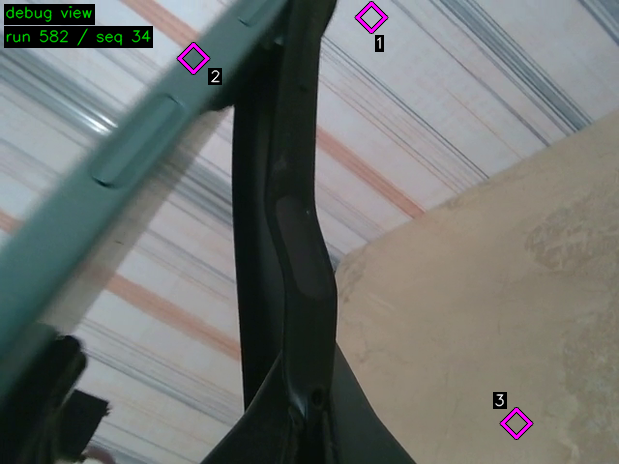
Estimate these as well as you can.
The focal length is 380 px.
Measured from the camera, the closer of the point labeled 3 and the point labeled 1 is the point labeled 3.
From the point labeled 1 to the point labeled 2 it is 17 inches.
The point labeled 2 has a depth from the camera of 3 inches.
